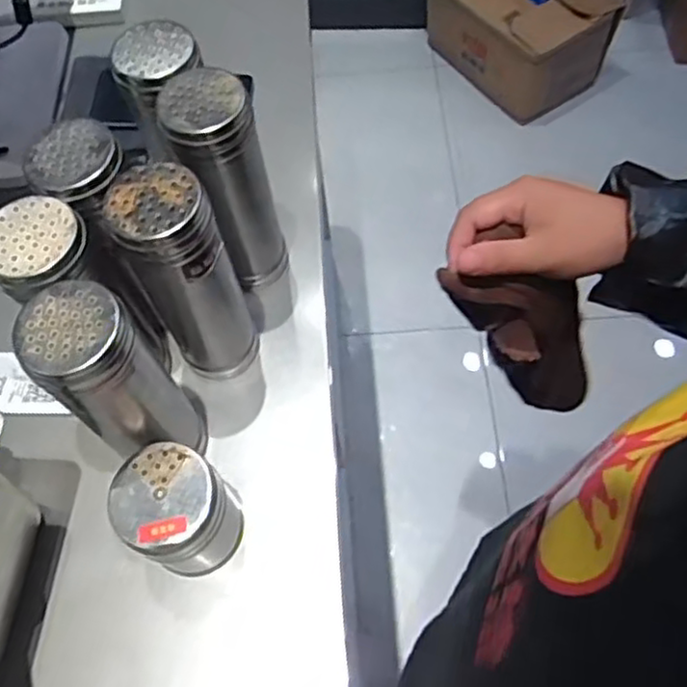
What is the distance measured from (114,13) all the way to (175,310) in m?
0.44

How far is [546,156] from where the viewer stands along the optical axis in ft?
5.95

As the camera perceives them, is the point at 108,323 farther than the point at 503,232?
No

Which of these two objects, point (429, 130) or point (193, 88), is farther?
point (429, 130)

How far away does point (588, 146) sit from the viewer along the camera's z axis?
1821mm

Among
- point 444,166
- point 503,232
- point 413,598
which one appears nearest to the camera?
point 503,232

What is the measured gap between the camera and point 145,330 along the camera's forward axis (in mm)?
571

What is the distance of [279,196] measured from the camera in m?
1.36

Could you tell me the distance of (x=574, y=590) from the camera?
29.7cm

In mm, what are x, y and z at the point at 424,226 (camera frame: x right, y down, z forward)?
(197, -286, 1708)

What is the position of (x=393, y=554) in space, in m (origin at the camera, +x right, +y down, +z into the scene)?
(0.090, 0.378, 1.320)

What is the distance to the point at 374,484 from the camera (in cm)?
139.2

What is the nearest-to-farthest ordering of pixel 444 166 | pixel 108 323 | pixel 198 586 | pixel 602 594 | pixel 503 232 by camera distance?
pixel 602 594, pixel 108 323, pixel 503 232, pixel 198 586, pixel 444 166

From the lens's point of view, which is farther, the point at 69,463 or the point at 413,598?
the point at 413,598

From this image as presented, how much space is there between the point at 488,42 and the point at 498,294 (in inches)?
56.96

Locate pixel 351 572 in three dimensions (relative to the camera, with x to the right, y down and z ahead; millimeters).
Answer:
(12, 391, 1258)

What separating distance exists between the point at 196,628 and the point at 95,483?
5.26 inches

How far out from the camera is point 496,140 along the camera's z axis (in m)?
1.78

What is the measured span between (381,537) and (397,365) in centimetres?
36.6

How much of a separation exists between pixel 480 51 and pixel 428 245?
50.6 centimetres

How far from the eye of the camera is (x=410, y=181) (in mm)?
1767

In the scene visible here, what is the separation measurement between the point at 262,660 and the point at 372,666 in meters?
0.72

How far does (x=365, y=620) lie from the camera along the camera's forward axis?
121.8 cm
